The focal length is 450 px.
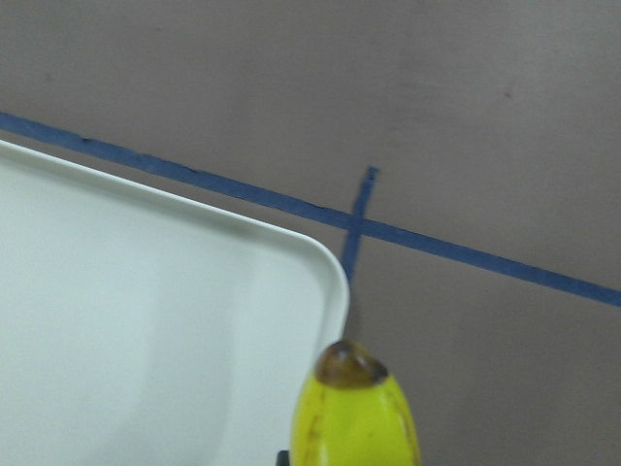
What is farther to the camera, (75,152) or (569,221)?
(569,221)

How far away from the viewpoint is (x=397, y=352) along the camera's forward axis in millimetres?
267

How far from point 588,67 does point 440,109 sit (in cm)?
10.9

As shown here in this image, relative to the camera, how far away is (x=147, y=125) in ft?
0.877

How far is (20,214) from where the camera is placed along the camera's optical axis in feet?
0.831

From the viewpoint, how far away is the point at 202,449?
0.248 m

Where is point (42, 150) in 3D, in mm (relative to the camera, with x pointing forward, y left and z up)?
(260, 155, 49)

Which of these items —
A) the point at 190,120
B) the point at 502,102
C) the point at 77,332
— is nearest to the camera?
the point at 77,332

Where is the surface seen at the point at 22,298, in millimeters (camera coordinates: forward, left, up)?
(249, 159, -35)

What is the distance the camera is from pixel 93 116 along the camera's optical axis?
265 millimetres

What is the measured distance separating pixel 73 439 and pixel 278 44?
25.6 cm

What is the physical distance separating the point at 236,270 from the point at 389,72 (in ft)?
0.513

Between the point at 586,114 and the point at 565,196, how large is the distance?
0.059 metres

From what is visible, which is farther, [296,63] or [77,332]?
[296,63]

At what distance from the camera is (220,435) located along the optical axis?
0.250 metres

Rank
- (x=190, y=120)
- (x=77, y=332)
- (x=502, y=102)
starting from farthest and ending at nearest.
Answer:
(x=502, y=102), (x=190, y=120), (x=77, y=332)

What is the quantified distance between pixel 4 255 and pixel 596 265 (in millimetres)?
353

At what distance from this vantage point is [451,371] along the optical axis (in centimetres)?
26.9

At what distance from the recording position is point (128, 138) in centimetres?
26.5

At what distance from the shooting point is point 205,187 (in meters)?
0.267

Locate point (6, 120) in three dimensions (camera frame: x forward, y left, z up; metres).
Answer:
(0.260, 0.176, 0.066)

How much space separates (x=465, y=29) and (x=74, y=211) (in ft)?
0.875
